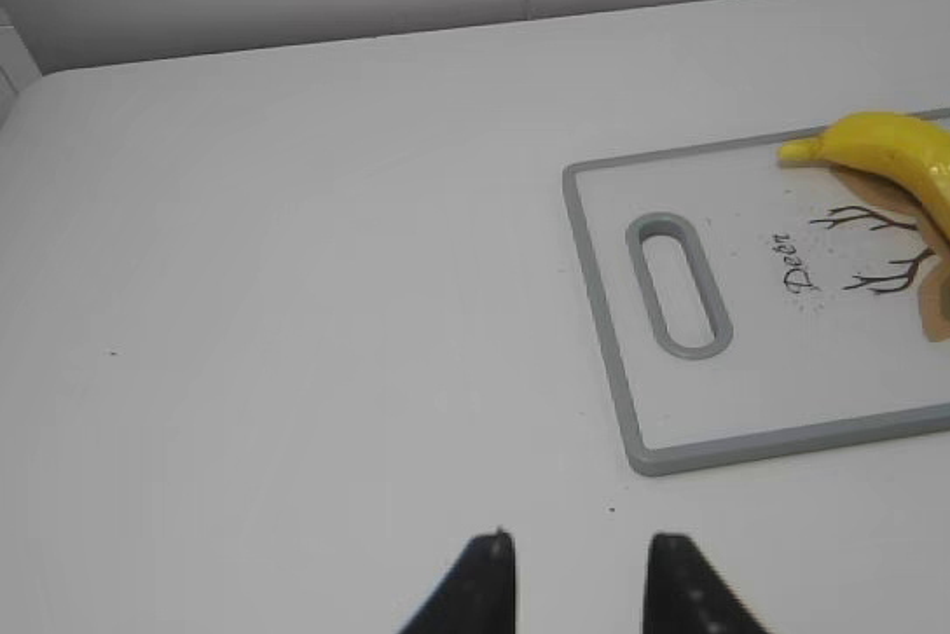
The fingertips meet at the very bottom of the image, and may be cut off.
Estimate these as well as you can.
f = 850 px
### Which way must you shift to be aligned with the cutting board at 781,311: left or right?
right

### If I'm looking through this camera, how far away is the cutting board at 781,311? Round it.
44 centimetres

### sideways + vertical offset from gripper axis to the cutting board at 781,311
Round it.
right: 11 centimetres, down: 5 centimetres

